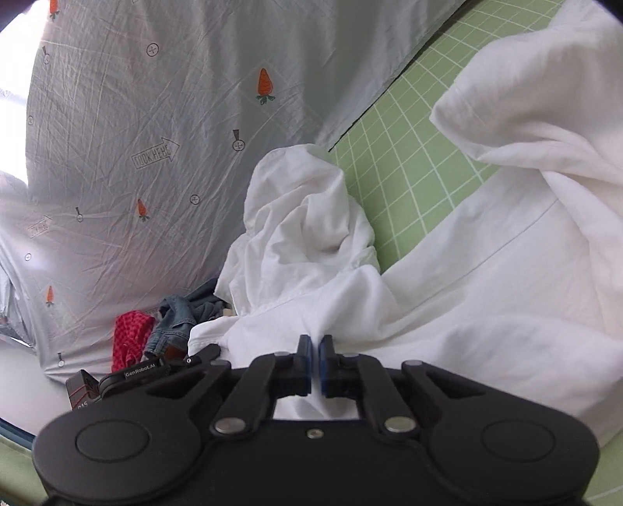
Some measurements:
I need the actual distance from pixel [178, 279] to the mat at [409, 175], not the on-screen one.
Options: 74.7 cm | 37.5 cm
Answer:
74.7 cm
How far back from the lens is the mat at [409, 175]?
Options: 32.0 cm | 65.5 cm | 15.6 cm | 134.1 cm
Answer:
32.0 cm
Is it pixel [104, 307] or pixel [385, 58] that's farther from the camera?
Options: pixel [104, 307] | pixel [385, 58]
Answer:
pixel [104, 307]
Depth reading at pixel [379, 435]?
Options: 11.5 cm | 5.3 cm
Answer:
5.3 cm
